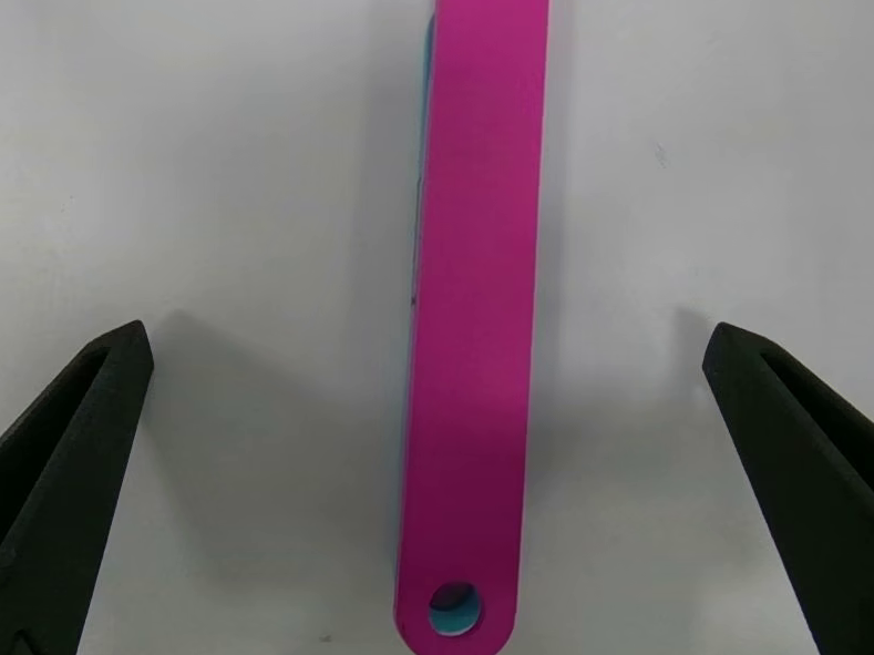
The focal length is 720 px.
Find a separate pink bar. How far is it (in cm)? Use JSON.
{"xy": [475, 307], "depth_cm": 11.9}
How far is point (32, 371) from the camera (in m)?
0.13
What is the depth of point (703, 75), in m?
0.14
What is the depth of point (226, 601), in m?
0.12
